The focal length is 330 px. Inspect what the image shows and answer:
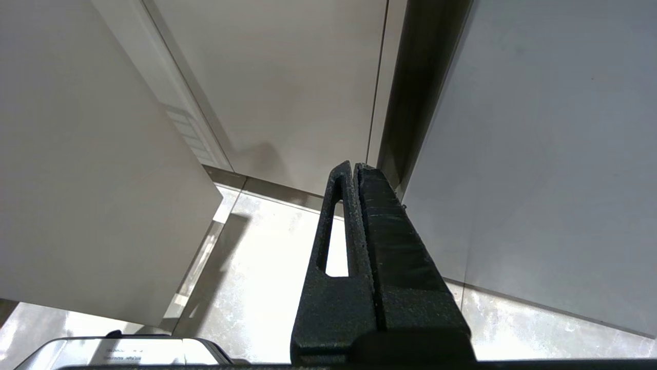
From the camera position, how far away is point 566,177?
0.320 metres

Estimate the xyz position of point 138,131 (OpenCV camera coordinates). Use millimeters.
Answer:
(-266, -78, 461)

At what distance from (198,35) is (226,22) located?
57 millimetres

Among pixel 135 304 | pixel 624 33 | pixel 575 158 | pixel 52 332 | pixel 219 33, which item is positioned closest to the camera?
pixel 624 33

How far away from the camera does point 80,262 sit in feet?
1.396

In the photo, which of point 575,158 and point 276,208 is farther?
point 276,208

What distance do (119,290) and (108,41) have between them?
1.197 feet

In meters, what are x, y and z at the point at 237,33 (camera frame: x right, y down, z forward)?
(-0.113, -0.191, 0.411)

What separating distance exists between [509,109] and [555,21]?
79 millimetres

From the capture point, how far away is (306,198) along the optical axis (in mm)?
850

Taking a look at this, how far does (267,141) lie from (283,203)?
0.260 metres

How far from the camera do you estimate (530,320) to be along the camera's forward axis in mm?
683

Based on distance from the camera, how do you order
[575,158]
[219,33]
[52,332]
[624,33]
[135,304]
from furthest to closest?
[52,332]
[135,304]
[219,33]
[575,158]
[624,33]

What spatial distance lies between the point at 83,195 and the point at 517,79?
18.86 inches

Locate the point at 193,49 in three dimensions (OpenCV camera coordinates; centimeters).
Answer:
(-19.0, -19.3, 46.0)

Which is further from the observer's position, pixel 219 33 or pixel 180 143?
pixel 180 143

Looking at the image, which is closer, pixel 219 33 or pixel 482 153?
pixel 482 153

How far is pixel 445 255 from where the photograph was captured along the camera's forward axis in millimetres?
572

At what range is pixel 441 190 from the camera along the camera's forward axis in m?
0.413

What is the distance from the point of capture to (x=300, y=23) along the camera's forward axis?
37.1 centimetres

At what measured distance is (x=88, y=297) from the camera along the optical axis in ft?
1.489

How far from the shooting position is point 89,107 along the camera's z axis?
0.377 m

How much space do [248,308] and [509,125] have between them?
0.653 meters
